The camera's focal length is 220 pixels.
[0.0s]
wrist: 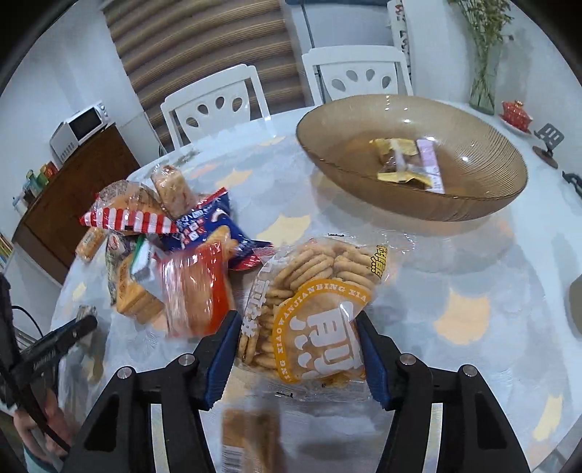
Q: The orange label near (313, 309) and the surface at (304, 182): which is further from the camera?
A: surface at (304, 182)
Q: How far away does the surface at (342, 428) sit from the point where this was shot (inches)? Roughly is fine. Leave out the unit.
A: 4
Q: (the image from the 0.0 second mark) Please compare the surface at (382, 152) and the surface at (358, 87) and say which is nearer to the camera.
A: surface at (382, 152)
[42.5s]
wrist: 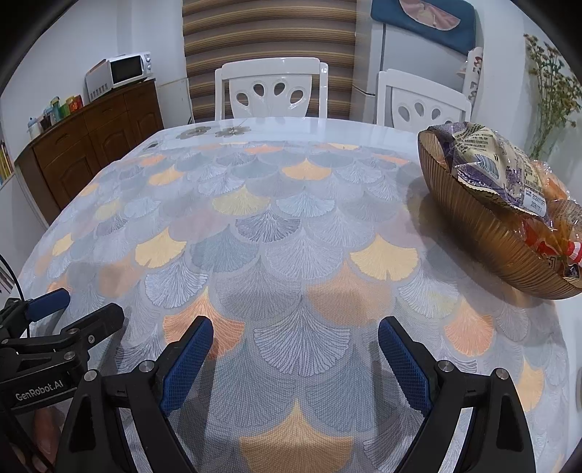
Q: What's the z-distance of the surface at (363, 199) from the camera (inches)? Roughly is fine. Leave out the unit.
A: 9
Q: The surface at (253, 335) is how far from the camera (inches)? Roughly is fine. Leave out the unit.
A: 5
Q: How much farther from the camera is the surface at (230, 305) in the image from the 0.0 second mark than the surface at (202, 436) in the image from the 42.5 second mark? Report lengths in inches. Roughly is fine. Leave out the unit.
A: 3
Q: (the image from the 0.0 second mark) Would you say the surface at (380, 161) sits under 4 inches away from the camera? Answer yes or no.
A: no
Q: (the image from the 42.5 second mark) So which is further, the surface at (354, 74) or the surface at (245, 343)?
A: surface at (354, 74)
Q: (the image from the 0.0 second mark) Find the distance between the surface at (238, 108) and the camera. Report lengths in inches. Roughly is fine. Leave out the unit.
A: 25
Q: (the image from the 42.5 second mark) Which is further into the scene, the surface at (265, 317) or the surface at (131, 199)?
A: surface at (131, 199)
